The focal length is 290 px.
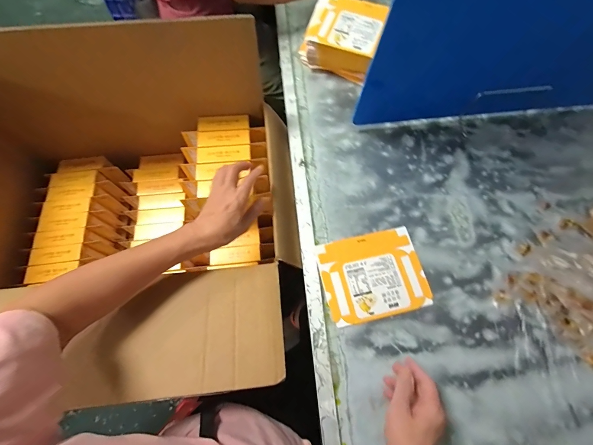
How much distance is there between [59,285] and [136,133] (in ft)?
1.536

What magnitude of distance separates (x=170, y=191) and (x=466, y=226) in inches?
25.07

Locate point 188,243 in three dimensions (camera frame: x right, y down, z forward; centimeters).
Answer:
(-15.6, 3.0, 41.5)

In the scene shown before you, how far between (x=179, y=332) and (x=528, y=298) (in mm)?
548

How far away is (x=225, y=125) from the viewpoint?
0.597 metres

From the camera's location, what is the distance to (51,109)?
1.982 ft

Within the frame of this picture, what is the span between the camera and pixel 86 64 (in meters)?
0.509

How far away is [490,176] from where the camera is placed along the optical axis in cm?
57.0

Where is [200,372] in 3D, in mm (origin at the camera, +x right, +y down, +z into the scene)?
(-127, 199, 383)

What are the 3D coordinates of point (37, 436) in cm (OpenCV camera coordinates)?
(-21.0, 17.3, 23.4)

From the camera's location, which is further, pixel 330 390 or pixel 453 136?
pixel 453 136

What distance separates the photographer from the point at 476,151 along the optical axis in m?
0.590

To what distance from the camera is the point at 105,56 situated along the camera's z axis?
49.5cm

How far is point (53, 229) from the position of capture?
0.641 m

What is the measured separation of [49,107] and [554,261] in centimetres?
97.7

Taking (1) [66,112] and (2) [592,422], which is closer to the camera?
(2) [592,422]

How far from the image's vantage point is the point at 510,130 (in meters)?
0.606

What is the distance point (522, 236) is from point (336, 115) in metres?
0.421

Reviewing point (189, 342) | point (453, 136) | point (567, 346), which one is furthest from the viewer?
point (453, 136)

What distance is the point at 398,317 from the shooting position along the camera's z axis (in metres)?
0.464

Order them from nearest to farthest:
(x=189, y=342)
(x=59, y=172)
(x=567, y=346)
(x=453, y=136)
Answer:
1. (x=189, y=342)
2. (x=567, y=346)
3. (x=453, y=136)
4. (x=59, y=172)

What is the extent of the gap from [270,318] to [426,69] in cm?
46.5

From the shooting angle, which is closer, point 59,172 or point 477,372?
point 477,372
